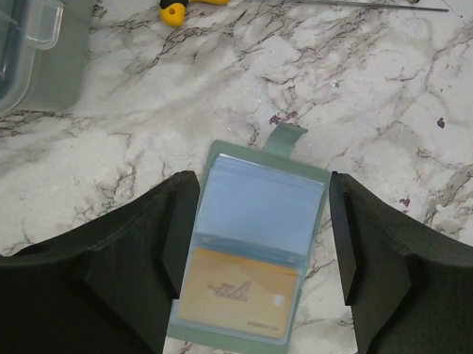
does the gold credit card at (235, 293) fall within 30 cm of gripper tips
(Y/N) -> Y
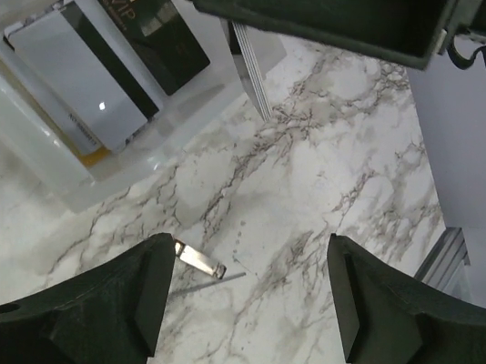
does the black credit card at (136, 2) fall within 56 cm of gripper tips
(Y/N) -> Y
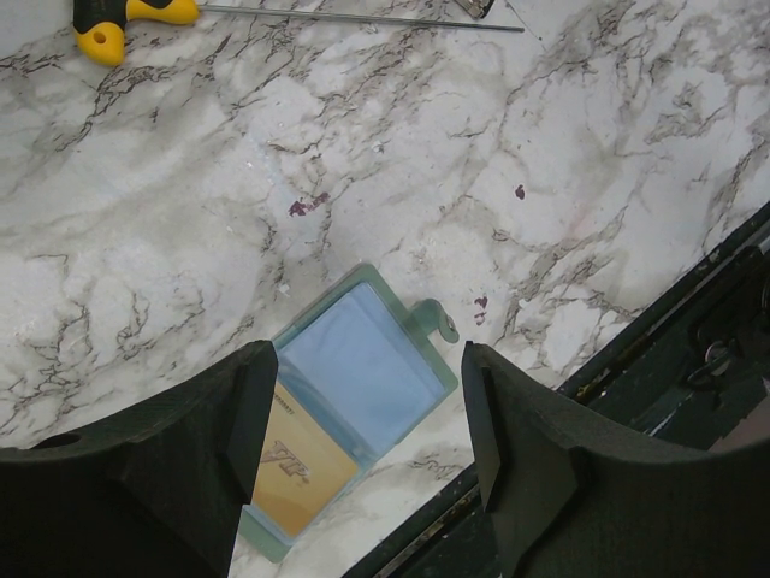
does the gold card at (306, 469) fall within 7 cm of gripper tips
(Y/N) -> N
